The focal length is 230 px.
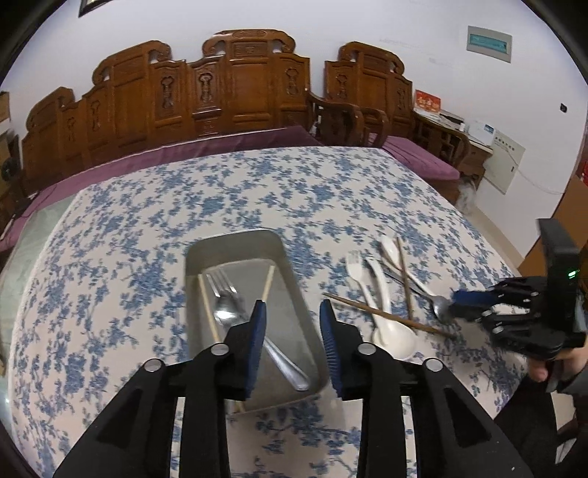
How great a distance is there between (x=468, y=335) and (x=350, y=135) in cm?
79.6

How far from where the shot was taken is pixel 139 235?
1.137 ft

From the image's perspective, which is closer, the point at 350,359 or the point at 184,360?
the point at 350,359

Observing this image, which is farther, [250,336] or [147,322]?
[147,322]

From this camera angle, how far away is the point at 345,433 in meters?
0.169

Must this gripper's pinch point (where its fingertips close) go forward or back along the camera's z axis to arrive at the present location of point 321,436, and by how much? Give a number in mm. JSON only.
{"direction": "forward", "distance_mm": 37}

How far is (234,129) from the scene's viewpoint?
1.094 metres

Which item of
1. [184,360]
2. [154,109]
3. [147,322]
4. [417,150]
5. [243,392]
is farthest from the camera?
[417,150]

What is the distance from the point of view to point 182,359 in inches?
8.37

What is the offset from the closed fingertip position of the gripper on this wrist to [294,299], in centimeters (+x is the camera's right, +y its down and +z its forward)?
(0.2, 2.7, 14.7)

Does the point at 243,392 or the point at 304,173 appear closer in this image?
the point at 243,392

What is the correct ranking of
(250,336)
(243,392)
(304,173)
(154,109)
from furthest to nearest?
(154,109) → (304,173) → (250,336) → (243,392)

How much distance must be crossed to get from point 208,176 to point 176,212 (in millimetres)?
152

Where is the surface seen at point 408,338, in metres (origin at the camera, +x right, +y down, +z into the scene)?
(0.141, 0.108, 0.237)

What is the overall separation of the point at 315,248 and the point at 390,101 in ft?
4.885

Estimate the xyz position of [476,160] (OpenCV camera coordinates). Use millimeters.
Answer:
(1352, -665, 1167)

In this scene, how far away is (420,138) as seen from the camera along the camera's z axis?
126.5cm

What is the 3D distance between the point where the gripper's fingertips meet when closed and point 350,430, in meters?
0.164

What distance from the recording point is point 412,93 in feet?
3.979

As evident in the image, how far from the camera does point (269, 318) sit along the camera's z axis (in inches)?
10.27

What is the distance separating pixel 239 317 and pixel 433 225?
428mm

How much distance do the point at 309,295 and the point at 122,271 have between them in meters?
0.294

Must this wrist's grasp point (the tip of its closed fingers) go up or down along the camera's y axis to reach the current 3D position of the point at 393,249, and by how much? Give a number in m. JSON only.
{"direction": "up", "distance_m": 0.036}

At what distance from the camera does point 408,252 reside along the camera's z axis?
0.360 m

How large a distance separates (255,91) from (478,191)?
72.15 inches

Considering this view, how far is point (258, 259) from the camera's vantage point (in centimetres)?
32.0

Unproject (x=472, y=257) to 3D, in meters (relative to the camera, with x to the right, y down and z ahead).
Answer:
(0.375, 0.015, 0.364)
